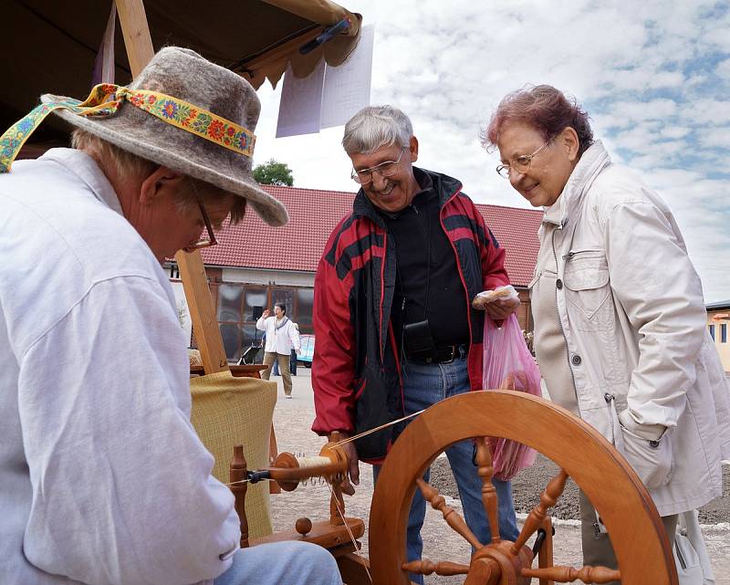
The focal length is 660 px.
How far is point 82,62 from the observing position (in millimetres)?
4094

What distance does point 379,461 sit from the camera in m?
2.16

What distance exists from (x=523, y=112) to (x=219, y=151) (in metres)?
1.12

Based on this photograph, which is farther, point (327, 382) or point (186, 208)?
point (327, 382)

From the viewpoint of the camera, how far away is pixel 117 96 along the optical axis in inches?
44.9

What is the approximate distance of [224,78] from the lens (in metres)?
1.22

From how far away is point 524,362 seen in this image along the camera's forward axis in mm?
2217

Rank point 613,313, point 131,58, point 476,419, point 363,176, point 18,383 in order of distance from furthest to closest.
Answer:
point 131,58 → point 363,176 → point 613,313 → point 476,419 → point 18,383

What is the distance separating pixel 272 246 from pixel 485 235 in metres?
18.2

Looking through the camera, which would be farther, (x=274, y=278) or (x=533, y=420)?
(x=274, y=278)

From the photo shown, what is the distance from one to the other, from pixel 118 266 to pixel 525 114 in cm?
146

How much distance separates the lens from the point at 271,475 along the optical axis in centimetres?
164

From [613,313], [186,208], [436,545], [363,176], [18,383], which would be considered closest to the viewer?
[18,383]

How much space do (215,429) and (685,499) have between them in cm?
157

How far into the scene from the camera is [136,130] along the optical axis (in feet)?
3.55

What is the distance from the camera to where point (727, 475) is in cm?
523

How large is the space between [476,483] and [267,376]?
931 cm

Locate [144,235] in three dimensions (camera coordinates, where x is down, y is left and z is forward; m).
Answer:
(-0.10, 0.37, 1.11)

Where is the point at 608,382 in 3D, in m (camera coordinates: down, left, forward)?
(0.24, -0.66, 1.78)

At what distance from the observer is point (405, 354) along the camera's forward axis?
2.25 meters

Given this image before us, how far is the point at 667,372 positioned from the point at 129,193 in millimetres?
1311

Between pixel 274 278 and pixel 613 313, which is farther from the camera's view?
pixel 274 278

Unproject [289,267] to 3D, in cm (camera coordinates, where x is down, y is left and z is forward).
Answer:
(-73, 224, 1956)
